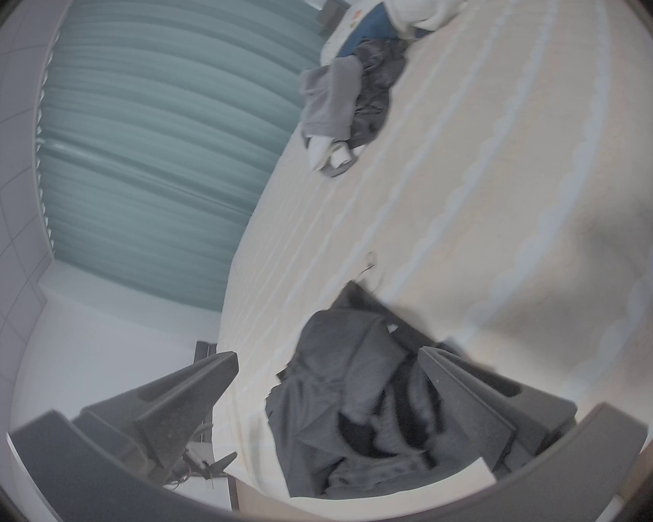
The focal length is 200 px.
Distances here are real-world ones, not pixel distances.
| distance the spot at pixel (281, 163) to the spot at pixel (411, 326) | 108.2 cm |
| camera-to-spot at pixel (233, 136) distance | 123.5 cm |
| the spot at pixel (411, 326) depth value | 16.1 cm |
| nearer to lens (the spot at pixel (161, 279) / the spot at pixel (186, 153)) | the spot at pixel (186, 153) |
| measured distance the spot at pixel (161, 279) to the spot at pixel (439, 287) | 273.2 cm |
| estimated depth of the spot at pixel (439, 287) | 14.9 cm |
